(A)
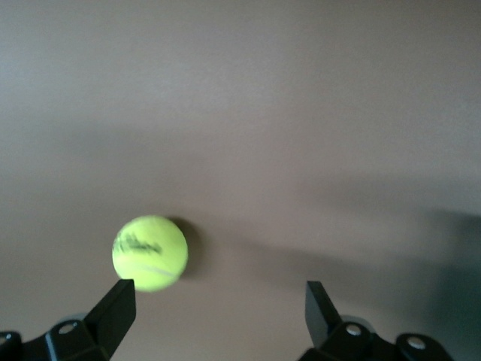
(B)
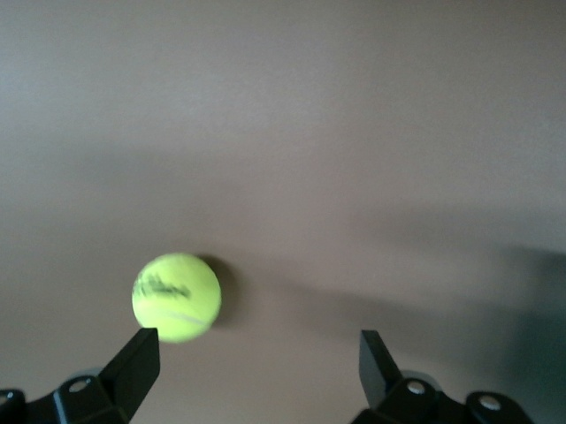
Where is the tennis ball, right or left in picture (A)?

left

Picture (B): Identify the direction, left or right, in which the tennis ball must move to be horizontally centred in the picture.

right

